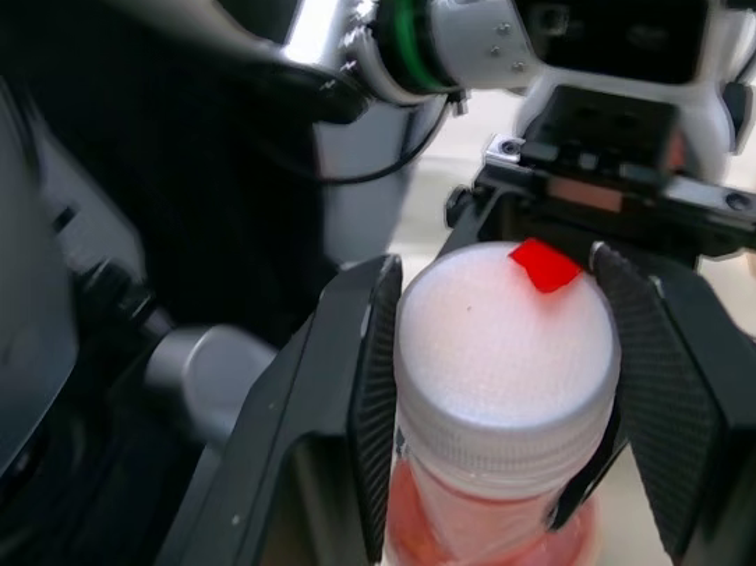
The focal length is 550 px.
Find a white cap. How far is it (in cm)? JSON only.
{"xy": [507, 367], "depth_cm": 8.4}
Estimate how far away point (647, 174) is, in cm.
12.7
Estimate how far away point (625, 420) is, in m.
0.090
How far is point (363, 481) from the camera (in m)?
0.066
